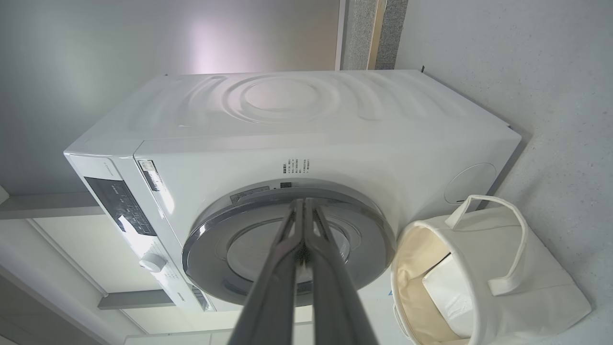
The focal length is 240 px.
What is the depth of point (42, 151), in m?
1.27
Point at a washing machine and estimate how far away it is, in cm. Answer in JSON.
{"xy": [220, 145], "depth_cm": 40.6}
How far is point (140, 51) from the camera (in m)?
1.08
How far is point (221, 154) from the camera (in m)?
0.40
